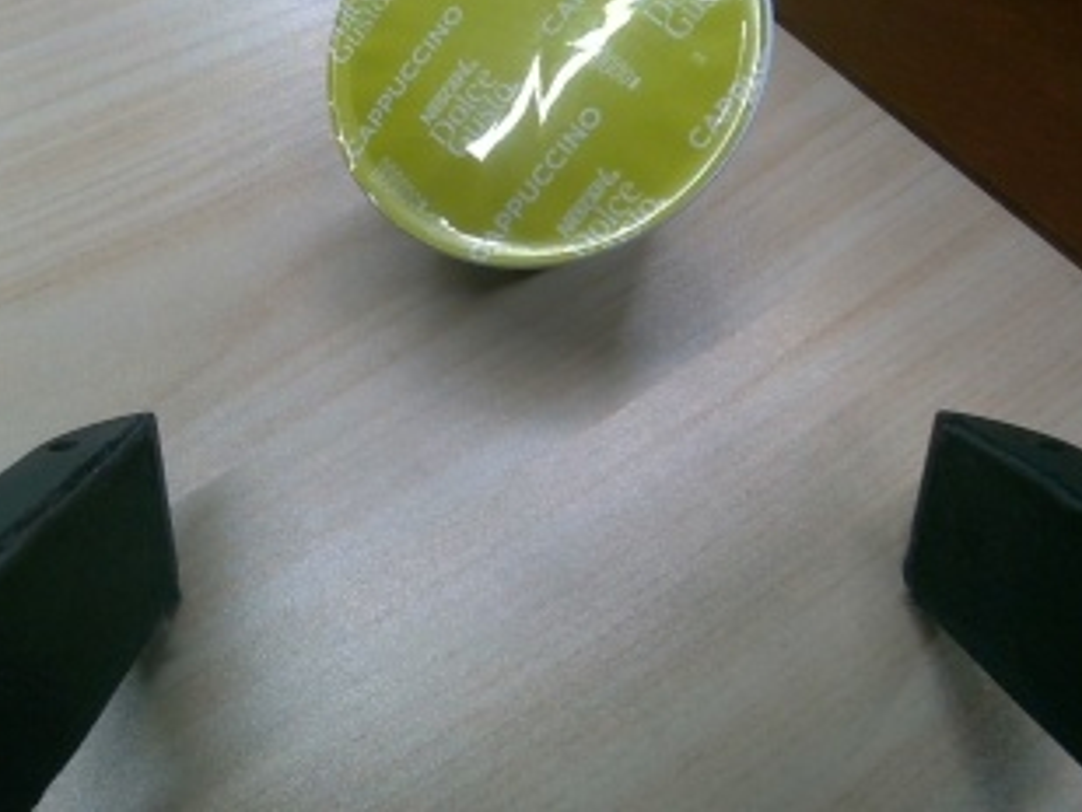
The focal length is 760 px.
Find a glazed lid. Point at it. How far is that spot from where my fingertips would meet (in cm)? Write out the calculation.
Where the fingertips would meet: pixel (527, 442), depth ≈ 11.4 cm
Glazed lid: pixel (541, 92), depth ≈ 9.2 cm
Ahead = object depth − fingertip depth = 9.2 − 11.4 = -2.2 cm
Right of the fingertips ≈ 0.0 cm
Down from the fingertips ≈ -4.4 cm
Total distance = √(ahead² + right² + down²) = √((-2.2)² + 0.0² + (-4.4)²) = 4.9 cm
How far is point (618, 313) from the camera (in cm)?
11.8
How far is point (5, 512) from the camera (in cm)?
6.5
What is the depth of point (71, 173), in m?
0.13
